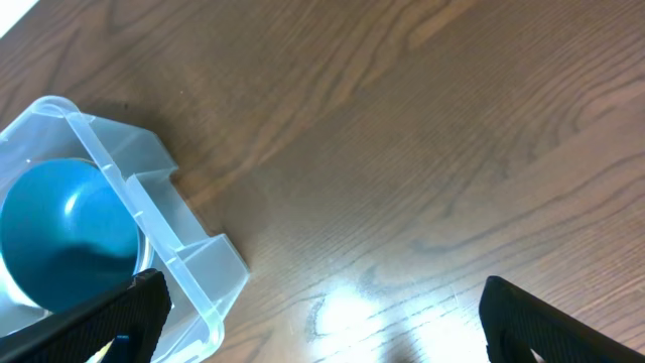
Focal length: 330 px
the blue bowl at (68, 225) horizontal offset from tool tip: Left 0.316 m
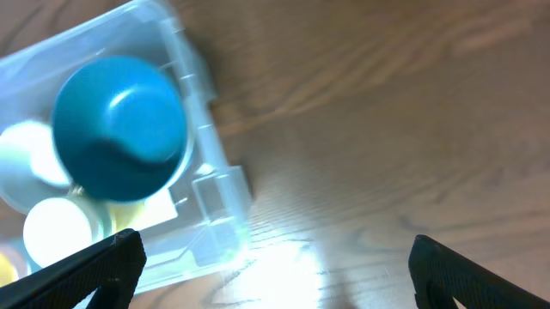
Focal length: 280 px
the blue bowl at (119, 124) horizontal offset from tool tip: Left 0.214 m
